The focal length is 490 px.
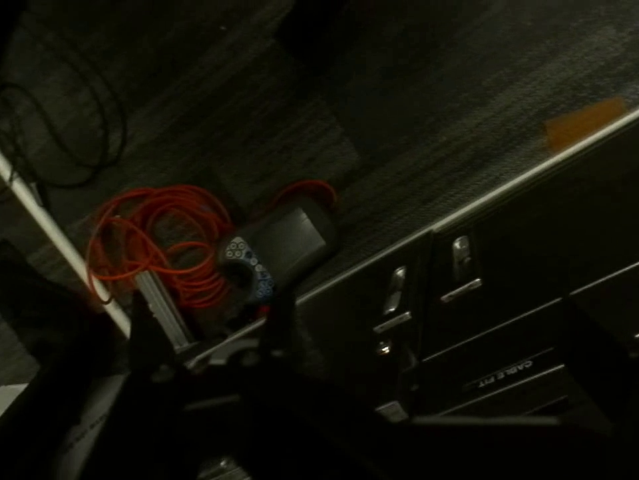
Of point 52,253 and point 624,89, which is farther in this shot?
point 52,253

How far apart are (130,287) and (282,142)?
0.53 meters

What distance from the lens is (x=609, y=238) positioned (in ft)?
1.51

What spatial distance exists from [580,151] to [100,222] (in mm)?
1037

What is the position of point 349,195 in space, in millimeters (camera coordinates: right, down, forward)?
(65, -97, 1074)

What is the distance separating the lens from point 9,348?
55.94 inches

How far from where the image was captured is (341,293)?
843mm

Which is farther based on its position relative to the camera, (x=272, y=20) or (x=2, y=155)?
(x=2, y=155)

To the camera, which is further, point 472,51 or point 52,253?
point 52,253

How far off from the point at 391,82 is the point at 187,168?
0.49 m

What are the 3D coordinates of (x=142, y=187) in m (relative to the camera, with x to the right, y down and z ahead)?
(-0.412, -0.123, 1.158)

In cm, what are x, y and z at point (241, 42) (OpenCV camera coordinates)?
(-15.6, -39.8, 99.3)

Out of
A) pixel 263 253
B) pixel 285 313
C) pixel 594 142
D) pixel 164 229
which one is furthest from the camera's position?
pixel 164 229

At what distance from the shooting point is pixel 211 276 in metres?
1.15

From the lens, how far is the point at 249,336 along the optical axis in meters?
1.01

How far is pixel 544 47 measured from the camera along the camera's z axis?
2.903ft

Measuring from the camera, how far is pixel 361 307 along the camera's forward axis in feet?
2.35

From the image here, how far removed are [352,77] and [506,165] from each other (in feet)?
1.17

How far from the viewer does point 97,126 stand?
1.13 meters

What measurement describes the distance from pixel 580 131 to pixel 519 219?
0.39m

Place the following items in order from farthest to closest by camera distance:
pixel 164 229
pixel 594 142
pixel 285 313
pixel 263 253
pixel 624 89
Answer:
pixel 164 229 > pixel 263 253 > pixel 624 89 > pixel 594 142 > pixel 285 313

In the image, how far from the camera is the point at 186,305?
1.19m

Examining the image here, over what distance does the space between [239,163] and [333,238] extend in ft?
0.87
